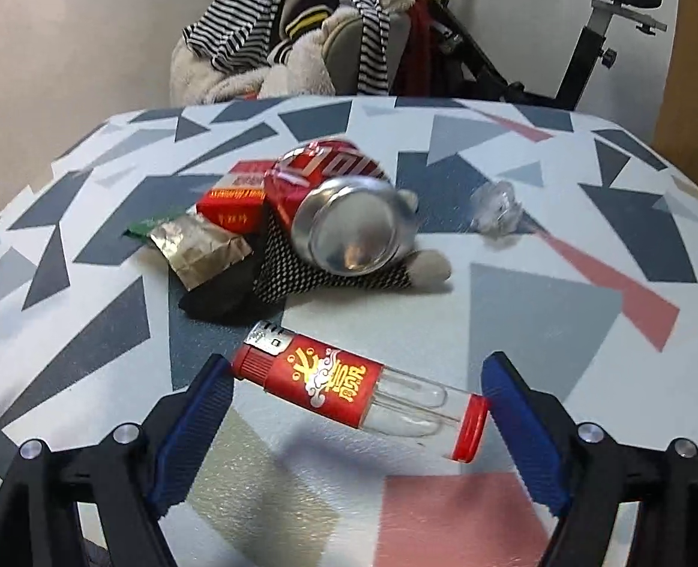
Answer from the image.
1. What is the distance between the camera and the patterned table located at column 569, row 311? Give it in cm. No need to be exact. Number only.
19
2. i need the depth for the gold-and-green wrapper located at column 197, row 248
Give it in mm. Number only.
215
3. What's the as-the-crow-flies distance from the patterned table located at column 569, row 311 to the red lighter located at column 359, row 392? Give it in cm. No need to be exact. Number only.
15
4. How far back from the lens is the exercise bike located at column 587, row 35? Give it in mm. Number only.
606
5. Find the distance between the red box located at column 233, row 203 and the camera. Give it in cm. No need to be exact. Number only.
24
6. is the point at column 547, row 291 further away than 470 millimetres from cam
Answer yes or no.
No
